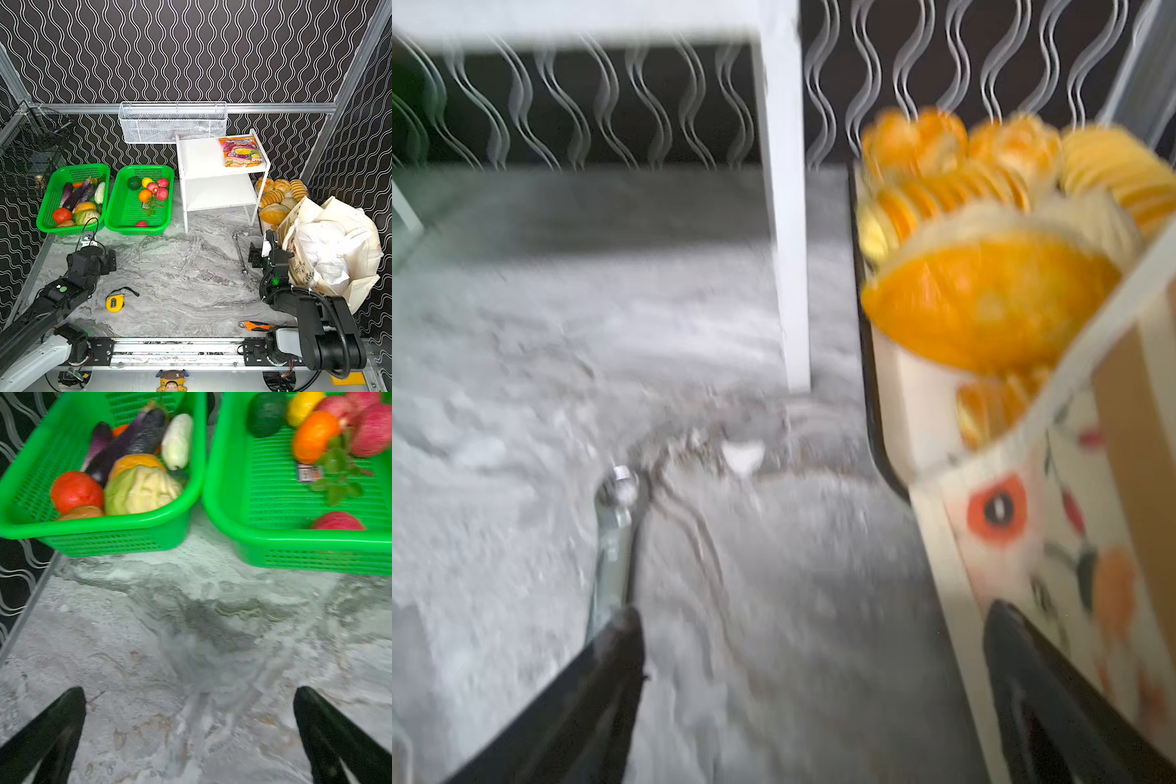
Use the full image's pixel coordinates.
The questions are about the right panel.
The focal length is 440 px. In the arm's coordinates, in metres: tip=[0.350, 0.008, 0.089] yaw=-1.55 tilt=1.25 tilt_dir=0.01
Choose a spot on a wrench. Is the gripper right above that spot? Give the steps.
Wrench: pixel (613, 542)
Where the gripper would land: (811, 710)
Offset right in the picture ≈ -0.084 m
Offset up in the picture ≈ 0.056 m
Picture right, in the arm's axes = (cos(yaw), sin(yaw)) = (cos(-1.55), sin(-1.55)) = (0.021, -1.000)
Picture up, in the arm's axes = (-sin(yaw), cos(yaw)) = (1.000, 0.021)
Move = offset right * picture right + offset up * picture up = -0.084 * (0.021, -1.000) + 0.056 * (1.000, 0.021) = (0.054, 0.085) m
Goal = tip + move = (0.350, 0.008) + (0.054, 0.085) = (0.404, 0.093) m
Distance to move = sqrt(0.054^2 + 0.085^2) = 0.101 m
Lined up (within 0.02 m)? 0.101 >= 0.02, so no
